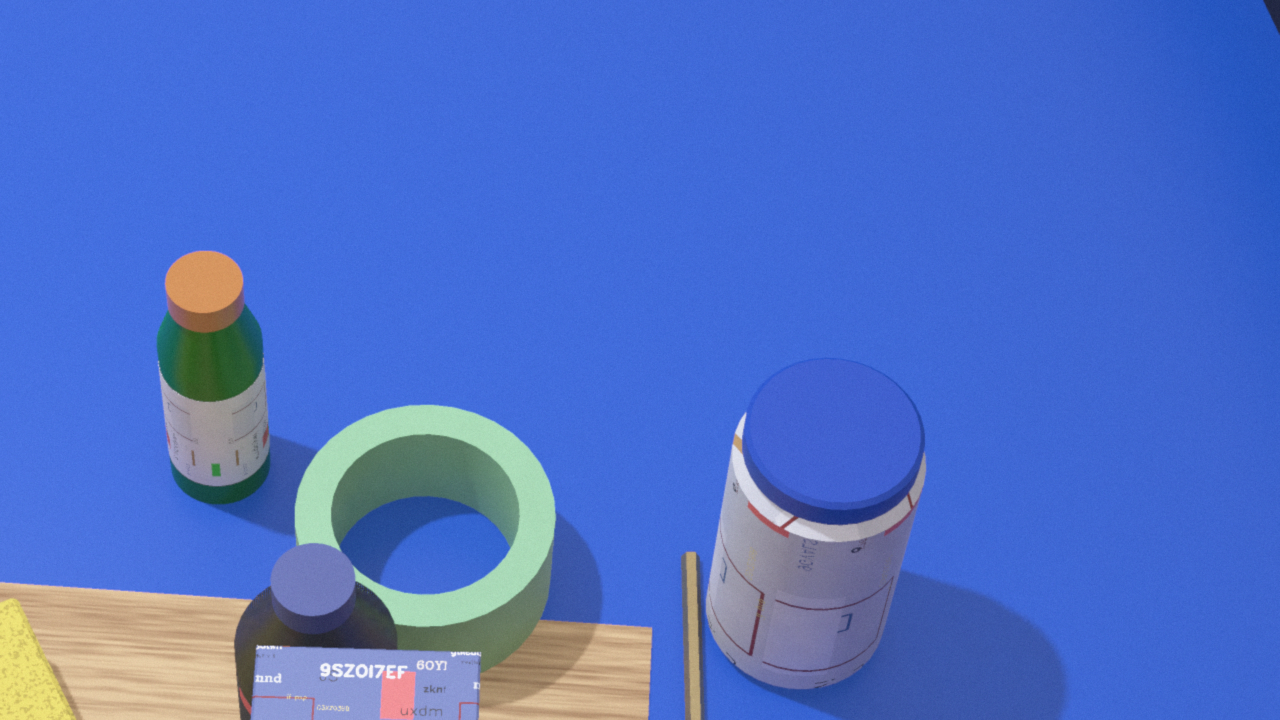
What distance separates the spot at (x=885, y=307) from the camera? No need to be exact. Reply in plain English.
Somewhere near 132 cm.
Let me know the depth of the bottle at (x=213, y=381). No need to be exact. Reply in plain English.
Looks like 116 cm.
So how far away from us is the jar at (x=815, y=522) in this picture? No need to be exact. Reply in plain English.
Roughly 110 cm from the viewpoint.
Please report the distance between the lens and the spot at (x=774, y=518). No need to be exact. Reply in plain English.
It's roughly 110 cm from the lens.
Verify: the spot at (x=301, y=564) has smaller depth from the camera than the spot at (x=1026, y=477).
Yes.
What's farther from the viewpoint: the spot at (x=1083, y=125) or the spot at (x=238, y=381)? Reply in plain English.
Probably the spot at (x=1083, y=125).
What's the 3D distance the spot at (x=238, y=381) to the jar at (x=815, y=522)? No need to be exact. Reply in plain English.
roughly 24 cm
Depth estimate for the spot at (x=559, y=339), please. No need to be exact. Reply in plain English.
130 cm.
